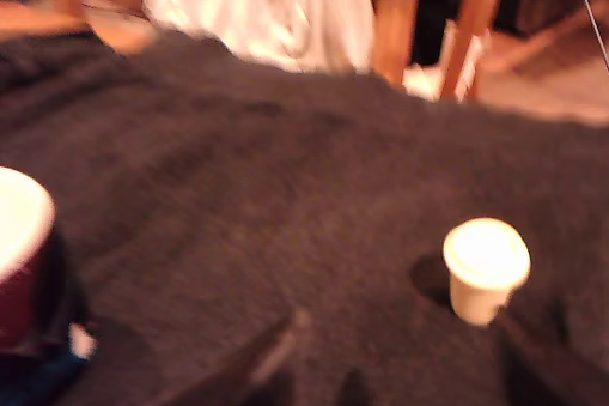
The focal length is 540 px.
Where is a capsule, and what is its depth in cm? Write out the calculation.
Pixel: (486, 267)
Endpoints: (448, 277), (530, 263)
Span in pixels = √((530 − 448)² + (277 − 263)²) = 83 px
True span ≈ 3.5 cm
Depth = focal length × true span / span in pixels = 540 × 3.5 / 83 = 22.8 cm
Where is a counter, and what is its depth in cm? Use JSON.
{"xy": [290, 188], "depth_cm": 32.6}
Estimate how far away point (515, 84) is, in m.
1.905
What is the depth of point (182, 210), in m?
0.312
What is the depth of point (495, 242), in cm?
24.1
